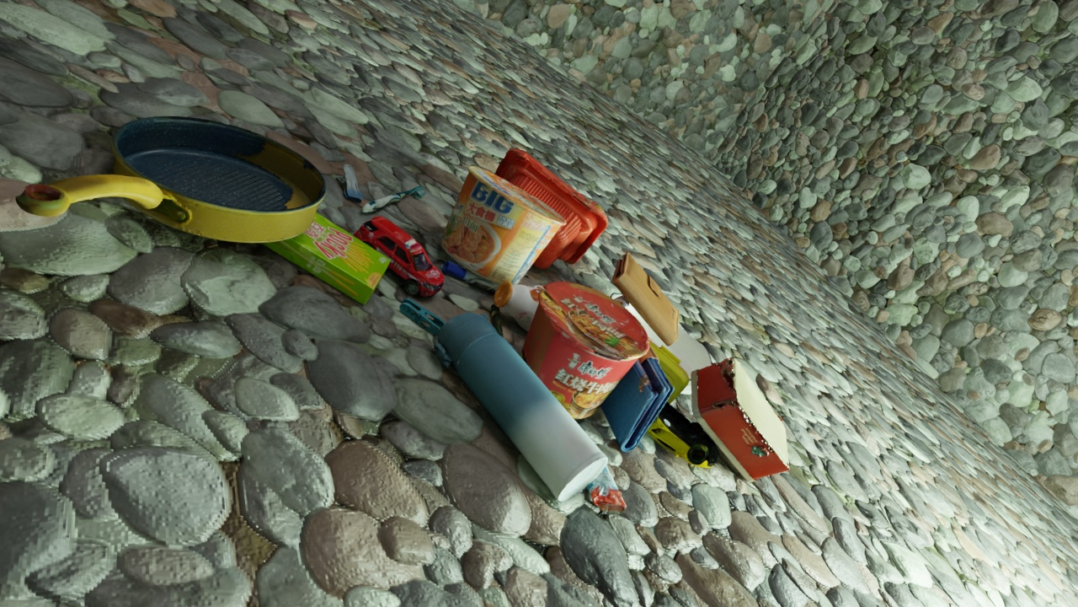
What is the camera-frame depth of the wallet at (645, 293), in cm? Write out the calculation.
Opposite edges: (616, 264), (678, 335)
Actual size parallel to the image plane ~ 14.2 cm
Size in the image = sqrt((678 - 616)**2 + (335 - 264)**2) = 94 px
Focal length ~ 770 px
Depth = focal length * actual size / size in the image = 770 * 14.2 / 94 = 116.3 cm
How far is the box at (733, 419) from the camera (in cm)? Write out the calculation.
Opposite edges: (703, 367), (781, 473)
Actual size parallel to the image plane ~ 17.4 cm
Size in the image = sqrt((781 - 703)**2 + (473 - 367)**2) = 132 px
Depth = focal length * actual size / size in the image = 770 * 17.4 / 132 = 101.5 cm
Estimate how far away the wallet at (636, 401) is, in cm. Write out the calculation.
Opposite edges: (651, 351), (624, 451)
Actual size parallel to the image plane ~ 12.5 cm
Size in the image = sqrt((651 - 624)**2 + (451 - 351)**2) = 104 px
Depth = focal length * actual size / size in the image = 770 * 12.5 / 104 = 92.5 cm
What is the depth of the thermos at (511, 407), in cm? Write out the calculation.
Opposite edges: (452, 317), (587, 486)
Actual size parallel to the image plane ~ 22.1 cm
Size in the image = sqrt((587 - 452)**2 + (486 - 317)**2) = 216 px
Depth = focal length * actual size / size in the image = 770 * 22.1 / 216 = 78.8 cm
